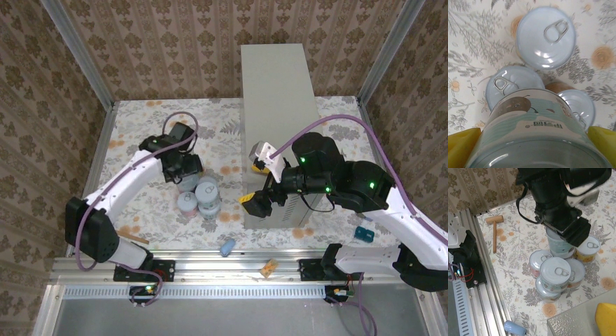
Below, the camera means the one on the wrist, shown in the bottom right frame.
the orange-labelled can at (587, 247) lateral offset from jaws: Right: 8.4in.
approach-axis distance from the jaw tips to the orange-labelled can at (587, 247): 14.0in.
